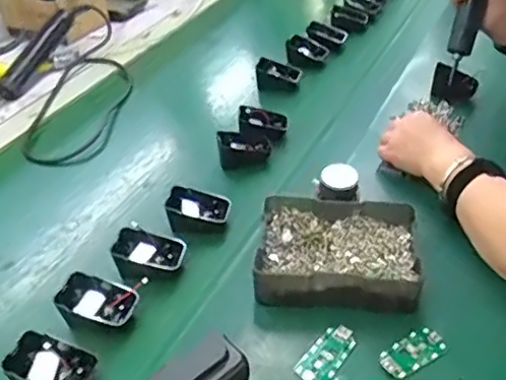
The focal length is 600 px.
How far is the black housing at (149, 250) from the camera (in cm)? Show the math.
Edge pixels: (110, 253), (185, 253)
Real size: about 7.8 cm
Apparent size = 185 - 110 = 75 px
Depth = focal length * real size / apparent size = 600 * 7.8 / 75 = 62.4 cm
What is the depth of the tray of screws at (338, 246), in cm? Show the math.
Edge pixels: (254, 257), (421, 266)
Real size: about 17.0 cm
Apparent size = sqrt((421 - 254)^2 + (266 - 257)^2) = 167 px
Depth = focal length * real size / apparent size = 600 * 17.0 / 167 = 61.1 cm
